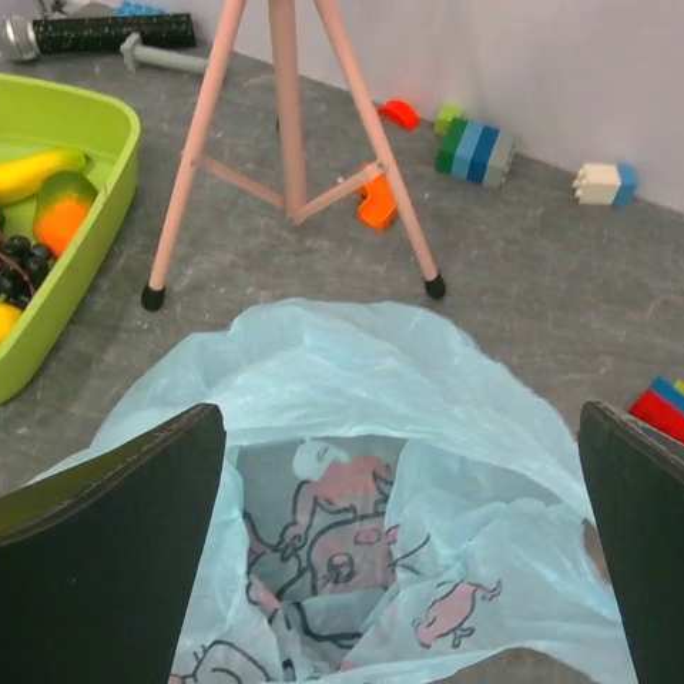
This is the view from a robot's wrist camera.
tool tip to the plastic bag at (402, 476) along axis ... 13.0 cm
